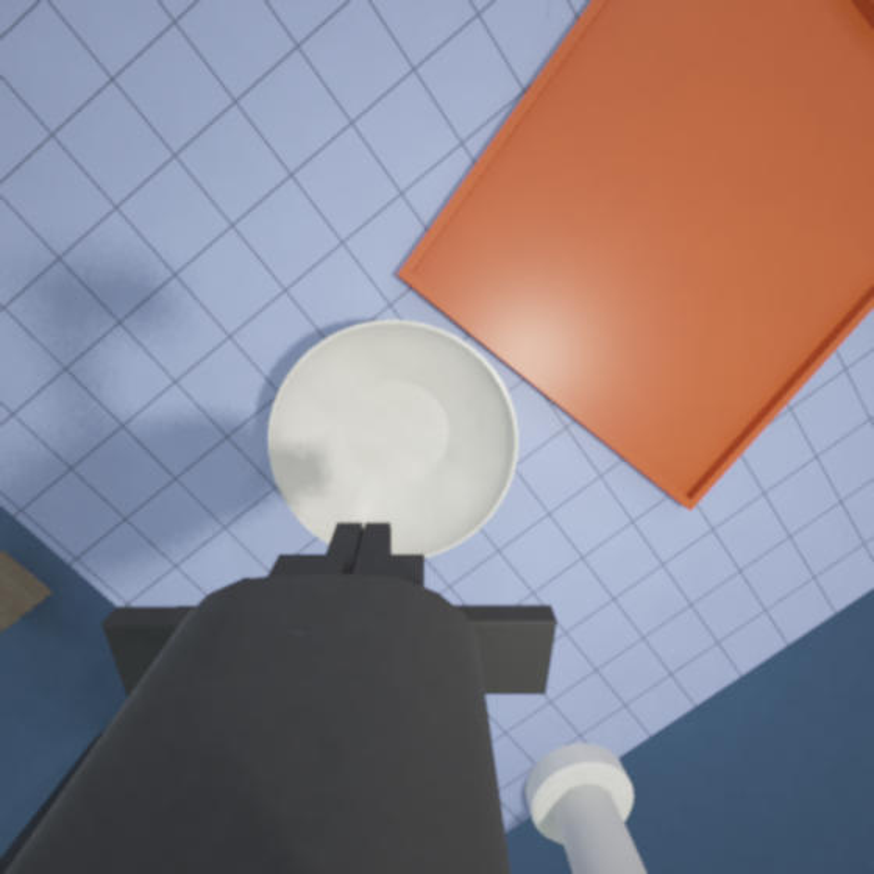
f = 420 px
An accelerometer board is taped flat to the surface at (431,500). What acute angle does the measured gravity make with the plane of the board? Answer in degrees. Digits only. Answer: 50
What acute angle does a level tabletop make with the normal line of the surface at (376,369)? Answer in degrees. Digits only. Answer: 52
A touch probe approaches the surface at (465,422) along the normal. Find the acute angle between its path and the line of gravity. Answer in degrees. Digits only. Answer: 38
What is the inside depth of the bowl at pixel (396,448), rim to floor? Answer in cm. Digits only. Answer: 4.1
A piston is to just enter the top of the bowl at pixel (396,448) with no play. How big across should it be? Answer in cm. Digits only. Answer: 14.4
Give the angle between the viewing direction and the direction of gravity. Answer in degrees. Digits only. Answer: 13
